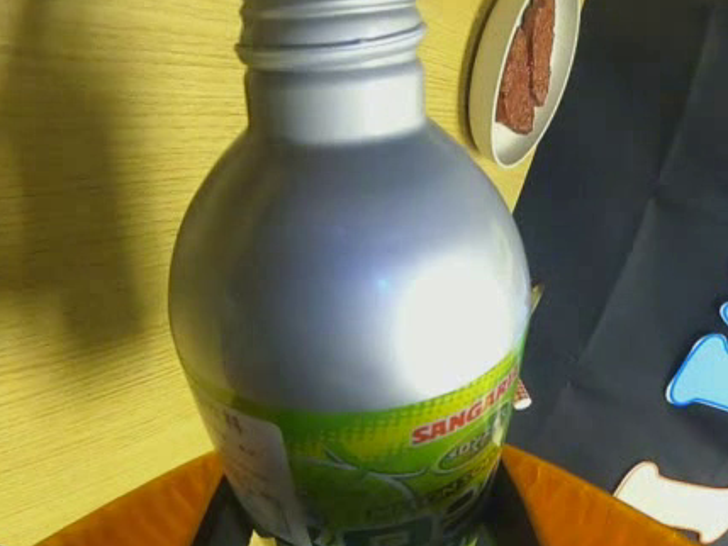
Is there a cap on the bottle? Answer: No, the threaded neck of the bottle has no cap visible on it.
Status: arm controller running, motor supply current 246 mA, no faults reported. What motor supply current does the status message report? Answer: The reported motor supply current is 246 mA.
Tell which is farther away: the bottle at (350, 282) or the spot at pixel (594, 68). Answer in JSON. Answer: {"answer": "spot at pixel (594, 68)"}
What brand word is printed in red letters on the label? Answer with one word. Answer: Sangaria
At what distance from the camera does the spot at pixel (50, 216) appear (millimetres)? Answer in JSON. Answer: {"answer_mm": 204}
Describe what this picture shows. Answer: A silver metal bottle with a green label is held close to the camera by an orange gripper above a wooden surface and a dark cloth, with a pale dish of reddish-brown pieces nearby.
